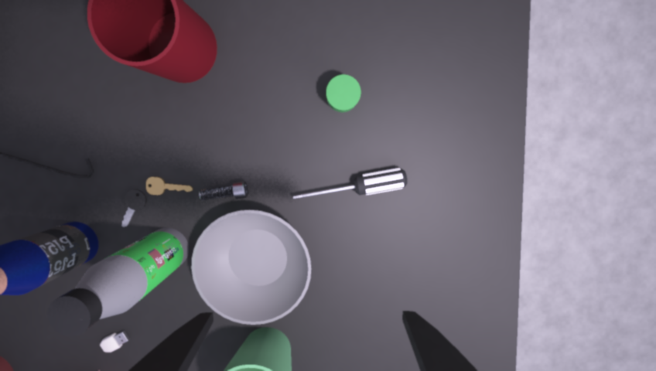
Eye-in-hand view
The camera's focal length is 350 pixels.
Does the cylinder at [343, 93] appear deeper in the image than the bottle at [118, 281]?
yes

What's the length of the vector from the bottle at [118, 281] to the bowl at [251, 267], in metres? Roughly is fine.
~0.14 m

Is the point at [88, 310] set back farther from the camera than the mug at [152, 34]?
no

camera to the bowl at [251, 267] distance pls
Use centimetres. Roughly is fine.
~39 cm

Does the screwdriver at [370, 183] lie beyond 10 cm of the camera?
yes

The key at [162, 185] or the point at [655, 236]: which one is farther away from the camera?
the point at [655, 236]

